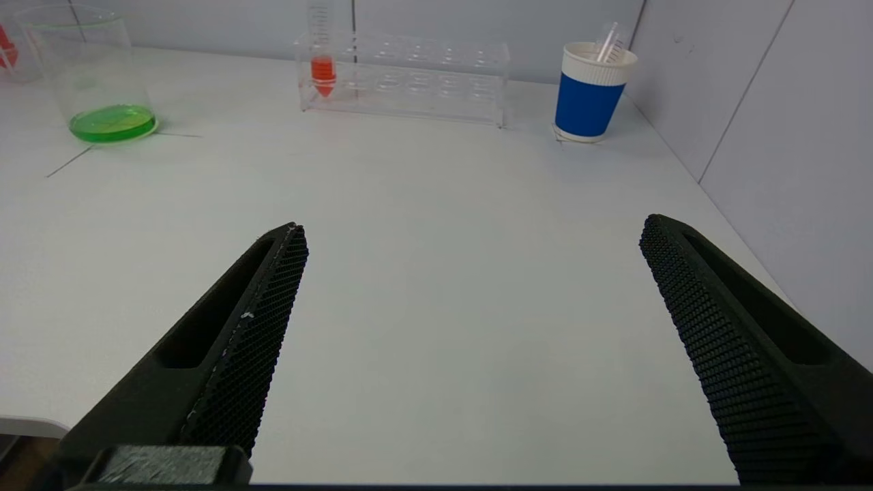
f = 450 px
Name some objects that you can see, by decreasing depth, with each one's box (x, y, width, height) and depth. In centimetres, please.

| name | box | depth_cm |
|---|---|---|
| clear plastic tube rack | [295, 33, 214, 94] | 61.6 |
| clear plastic tube | [594, 22, 36, 41] | 47.9 |
| blue paper cup | [555, 42, 82, 101] | 45.9 |
| clear beaker | [16, 3, 142, 140] | 37.4 |

